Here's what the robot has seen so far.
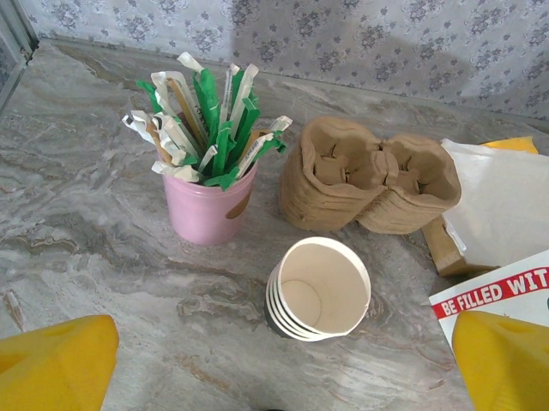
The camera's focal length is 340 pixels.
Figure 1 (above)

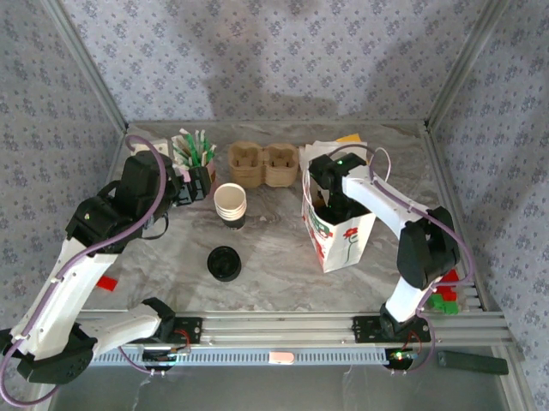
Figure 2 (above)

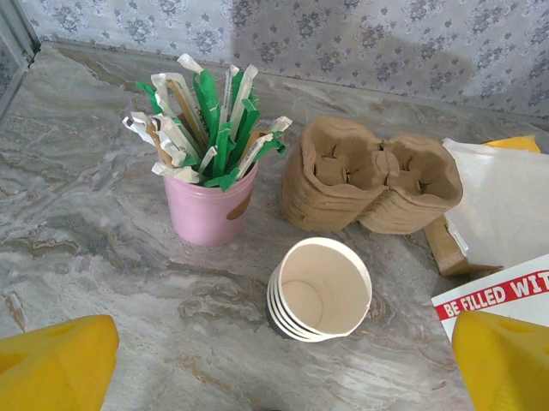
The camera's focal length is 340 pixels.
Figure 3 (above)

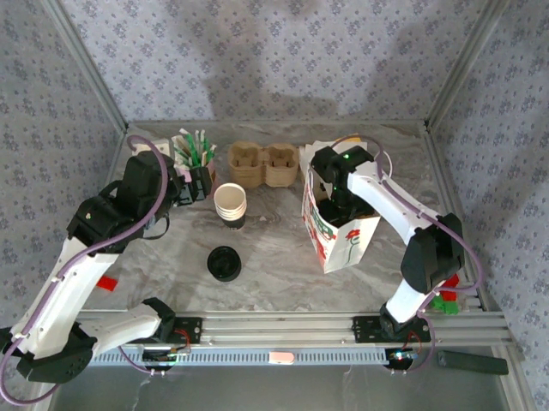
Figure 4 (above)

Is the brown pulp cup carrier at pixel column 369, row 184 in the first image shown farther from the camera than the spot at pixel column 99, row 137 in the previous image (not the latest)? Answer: No
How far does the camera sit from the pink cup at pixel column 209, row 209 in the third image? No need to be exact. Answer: About 368mm
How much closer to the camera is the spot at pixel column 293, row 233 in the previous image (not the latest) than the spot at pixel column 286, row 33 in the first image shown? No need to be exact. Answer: 95mm
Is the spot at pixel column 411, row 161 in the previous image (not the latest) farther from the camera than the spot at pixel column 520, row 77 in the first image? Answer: No
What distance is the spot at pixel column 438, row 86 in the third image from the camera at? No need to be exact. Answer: About 685mm
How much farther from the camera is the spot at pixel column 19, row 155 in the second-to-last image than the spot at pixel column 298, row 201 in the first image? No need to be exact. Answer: 67mm
